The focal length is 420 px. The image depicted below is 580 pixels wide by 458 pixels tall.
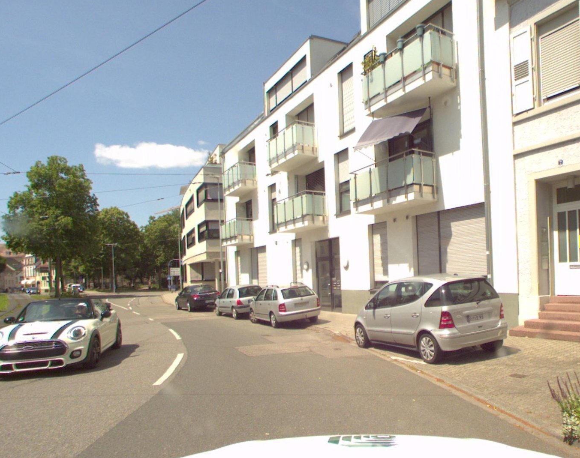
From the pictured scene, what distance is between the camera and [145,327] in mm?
16738

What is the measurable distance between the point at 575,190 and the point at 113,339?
11.5 m

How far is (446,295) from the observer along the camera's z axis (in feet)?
27.6

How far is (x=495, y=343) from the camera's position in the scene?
7.23 m

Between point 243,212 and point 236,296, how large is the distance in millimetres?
10664

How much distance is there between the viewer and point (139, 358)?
9502 millimetres

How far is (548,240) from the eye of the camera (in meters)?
9.23

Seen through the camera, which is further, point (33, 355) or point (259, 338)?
point (259, 338)

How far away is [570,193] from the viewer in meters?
9.04

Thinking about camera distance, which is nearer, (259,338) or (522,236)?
(522,236)

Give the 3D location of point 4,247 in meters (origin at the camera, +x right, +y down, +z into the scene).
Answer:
(-32.98, 2.54, 55.24)

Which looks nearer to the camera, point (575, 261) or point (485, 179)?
point (575, 261)

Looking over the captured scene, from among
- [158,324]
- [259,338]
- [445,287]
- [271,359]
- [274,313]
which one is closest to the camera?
[445,287]

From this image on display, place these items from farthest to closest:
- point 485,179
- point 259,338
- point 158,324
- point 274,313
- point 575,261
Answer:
point 158,324
point 274,313
point 259,338
point 485,179
point 575,261

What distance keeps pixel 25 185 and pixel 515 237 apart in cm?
6026

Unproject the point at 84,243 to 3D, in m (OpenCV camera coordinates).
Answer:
(-25.01, 2.16, 56.78)

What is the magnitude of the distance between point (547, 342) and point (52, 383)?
911cm

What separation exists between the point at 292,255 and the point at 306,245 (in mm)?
1558

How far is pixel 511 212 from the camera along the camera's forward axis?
9612 millimetres

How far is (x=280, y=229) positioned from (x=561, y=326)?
43.7ft

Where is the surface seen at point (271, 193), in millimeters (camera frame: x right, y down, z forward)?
(-864, -1828, 23505)

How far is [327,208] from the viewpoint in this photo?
17.7 meters

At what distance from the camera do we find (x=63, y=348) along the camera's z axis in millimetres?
8349
